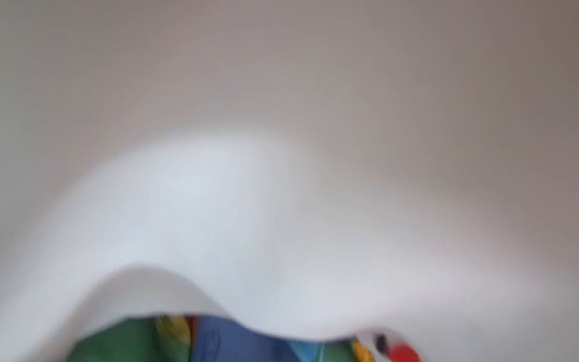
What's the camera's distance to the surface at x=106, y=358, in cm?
About 16.0 cm from the camera.
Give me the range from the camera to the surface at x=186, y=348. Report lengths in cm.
Its depth is about 17.5 cm.
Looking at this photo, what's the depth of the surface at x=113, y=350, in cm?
Depth: 16.1 cm.
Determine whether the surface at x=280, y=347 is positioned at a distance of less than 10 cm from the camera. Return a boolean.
False
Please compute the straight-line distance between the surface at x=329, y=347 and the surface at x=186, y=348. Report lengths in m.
It's about 0.061 m.
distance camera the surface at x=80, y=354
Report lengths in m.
I'd say 0.161 m.
